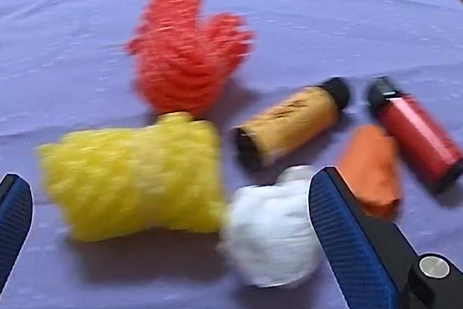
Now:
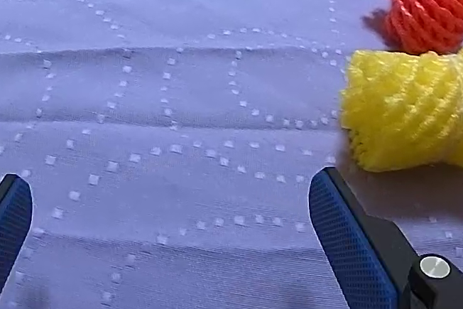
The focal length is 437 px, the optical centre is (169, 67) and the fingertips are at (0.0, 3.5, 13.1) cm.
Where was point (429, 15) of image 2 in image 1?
[163, 79]
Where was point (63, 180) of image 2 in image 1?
out of view
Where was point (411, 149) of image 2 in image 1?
[99, 224]
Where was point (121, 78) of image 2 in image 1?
out of view
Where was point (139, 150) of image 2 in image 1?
out of view
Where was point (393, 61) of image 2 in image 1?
[69, 146]
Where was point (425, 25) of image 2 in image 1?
[161, 89]
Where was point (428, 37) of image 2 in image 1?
[166, 99]
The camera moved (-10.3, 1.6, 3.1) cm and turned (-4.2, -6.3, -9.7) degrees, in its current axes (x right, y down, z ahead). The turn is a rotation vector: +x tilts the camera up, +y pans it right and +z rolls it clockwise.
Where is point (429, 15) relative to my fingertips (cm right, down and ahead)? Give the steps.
Match in image 1: (163, 79)
Lens distortion: too large to triangulate
Depth ≈ 17.9 cm
Right of the camera ≈ 12.3 cm
Down from the camera ≈ -2.5 cm
From the fingertips = (right, down, depth) - fingertips = (12.3, -2.5, 17.9) - (0.0, 3.5, 13.1) = (12.3, -6.0, 4.8) cm
If I closed now, would that point be between the fingertips? no
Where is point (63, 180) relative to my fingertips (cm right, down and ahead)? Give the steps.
Match in image 1: out of view, so can't triangulate
Depth ≈ 15.7 cm
Right of the camera ≈ -4.0 cm
Down from the camera ≈ 4.2 cm
From the fingertips = (right, down, depth) - fingertips = (-4.0, 4.2, 15.7) - (0.0, 3.5, 13.1) = (-4.0, 0.7, 2.6) cm
If I closed now, would that point be between the fingertips? no
